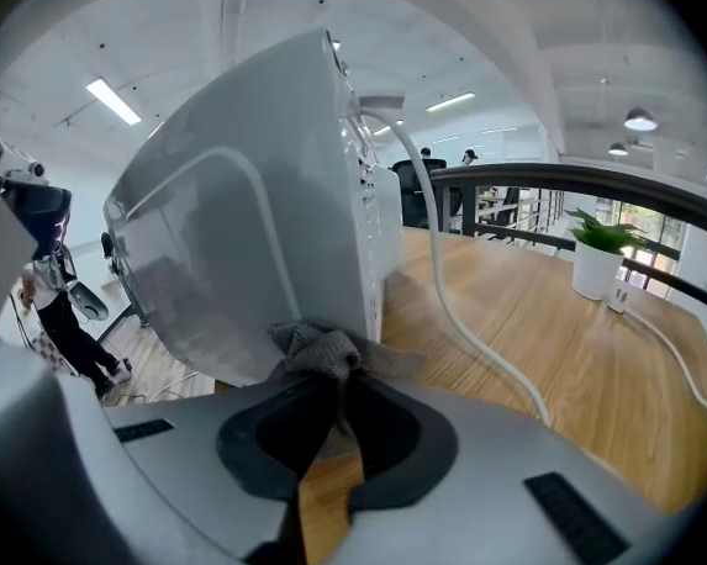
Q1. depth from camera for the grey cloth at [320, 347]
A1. Relative to the camera, the grey cloth at [320, 347] sits at a depth of 99 millimeters.

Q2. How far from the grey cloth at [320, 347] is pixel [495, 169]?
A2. The Euclidean distance from pixel [495, 169] to the grey cloth at [320, 347] measures 823 millimeters.

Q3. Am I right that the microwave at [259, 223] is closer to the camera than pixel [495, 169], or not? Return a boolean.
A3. true

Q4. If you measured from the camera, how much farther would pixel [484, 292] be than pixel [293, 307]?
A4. The camera's distance to pixel [484, 292] is greater than its distance to pixel [293, 307] by 196 millimeters.

